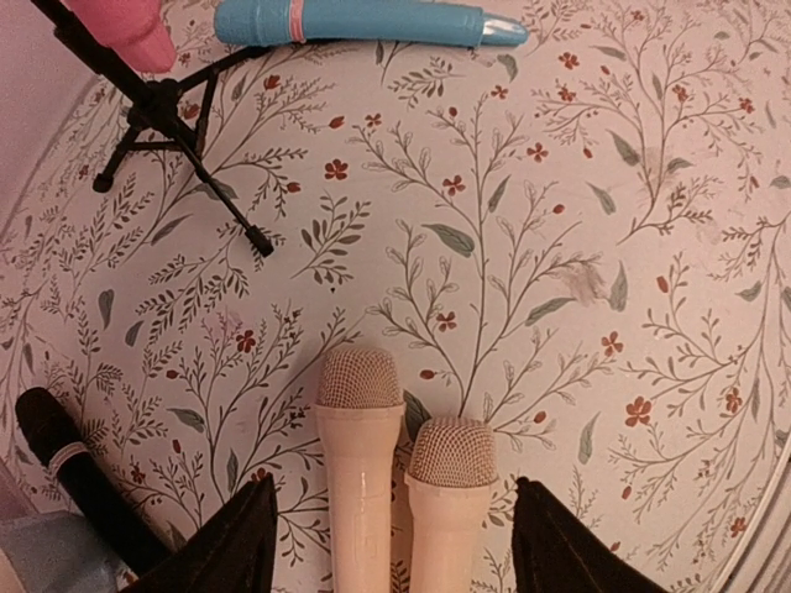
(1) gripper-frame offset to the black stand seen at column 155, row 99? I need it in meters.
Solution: Left: 0.149 meters, up: 0.102 meters and forward: 0.185 meters
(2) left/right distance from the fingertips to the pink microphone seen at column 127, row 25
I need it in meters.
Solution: Left: 0.103 meters
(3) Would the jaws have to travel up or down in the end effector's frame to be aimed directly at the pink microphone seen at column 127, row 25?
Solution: Up
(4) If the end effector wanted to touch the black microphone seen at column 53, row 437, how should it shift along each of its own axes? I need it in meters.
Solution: Left: 0.250 meters, down: 0.109 meters and forward: 0.097 meters
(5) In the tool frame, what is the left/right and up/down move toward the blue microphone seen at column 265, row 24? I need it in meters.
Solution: Left: 0.093 meters and up: 0.153 meters
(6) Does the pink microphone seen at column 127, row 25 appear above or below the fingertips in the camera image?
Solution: Above
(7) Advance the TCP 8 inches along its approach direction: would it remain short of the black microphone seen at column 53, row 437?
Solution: No
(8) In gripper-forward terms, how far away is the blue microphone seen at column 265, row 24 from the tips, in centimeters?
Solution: About 25.0 centimeters
